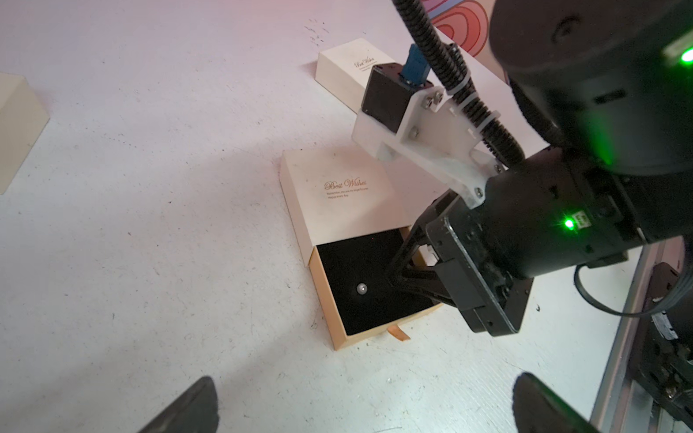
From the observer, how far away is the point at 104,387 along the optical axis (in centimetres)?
17.4

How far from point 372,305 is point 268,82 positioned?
28.5 cm

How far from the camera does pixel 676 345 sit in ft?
0.932

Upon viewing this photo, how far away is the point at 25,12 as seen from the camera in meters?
0.329

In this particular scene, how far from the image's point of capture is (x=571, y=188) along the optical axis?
0.417ft

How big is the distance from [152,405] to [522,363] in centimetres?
27.6

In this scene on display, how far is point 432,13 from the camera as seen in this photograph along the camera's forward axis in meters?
0.679

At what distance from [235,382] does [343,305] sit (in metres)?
0.082

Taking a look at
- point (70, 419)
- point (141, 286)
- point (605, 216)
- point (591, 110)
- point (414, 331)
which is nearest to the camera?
point (591, 110)

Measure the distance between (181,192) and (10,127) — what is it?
4.37 inches

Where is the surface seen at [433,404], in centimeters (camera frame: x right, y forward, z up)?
(6.4, 21.1, -13.0)

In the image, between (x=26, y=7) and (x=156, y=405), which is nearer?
(x=156, y=405)

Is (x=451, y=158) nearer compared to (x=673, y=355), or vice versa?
(x=451, y=158)

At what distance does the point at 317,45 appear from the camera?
451 mm

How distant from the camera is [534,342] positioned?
0.262 meters

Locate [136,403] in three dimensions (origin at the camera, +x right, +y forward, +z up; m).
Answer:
(-0.120, 0.173, -0.101)

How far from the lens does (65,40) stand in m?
0.320

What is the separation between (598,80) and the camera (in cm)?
7.3

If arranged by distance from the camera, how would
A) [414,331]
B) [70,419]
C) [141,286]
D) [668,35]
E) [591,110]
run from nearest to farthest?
[668,35] < [591,110] < [70,419] < [141,286] < [414,331]

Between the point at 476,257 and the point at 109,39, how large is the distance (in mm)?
424

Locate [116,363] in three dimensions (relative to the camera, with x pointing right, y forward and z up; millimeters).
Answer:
(-137, 182, -83)

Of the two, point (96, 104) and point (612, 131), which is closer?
point (612, 131)

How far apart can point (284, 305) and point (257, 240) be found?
57mm
